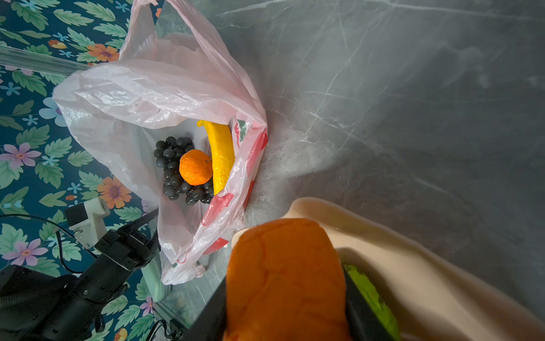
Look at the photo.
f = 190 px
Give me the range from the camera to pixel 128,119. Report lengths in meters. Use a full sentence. In camera coordinates, pixel 128,119 has a depth of 0.208 m.
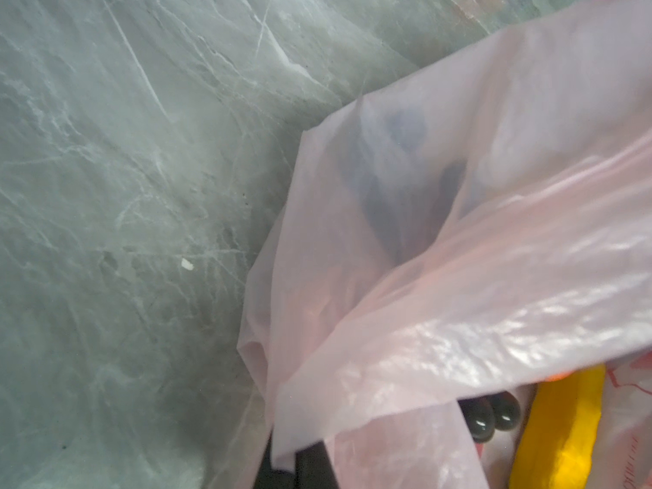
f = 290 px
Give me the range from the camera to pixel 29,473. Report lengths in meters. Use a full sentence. In camera coordinates, pixel 29,473 has a depth of 0.090 m.
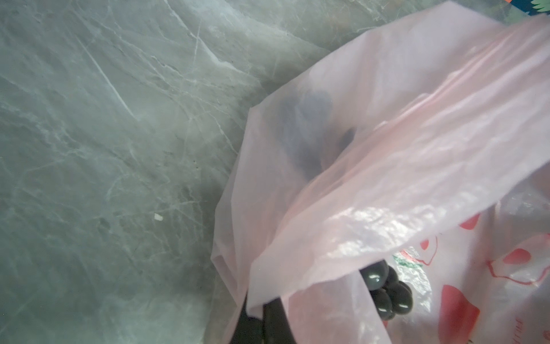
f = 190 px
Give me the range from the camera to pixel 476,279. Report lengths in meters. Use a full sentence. In camera coordinates, pixel 476,279 has a depth of 0.179 m.
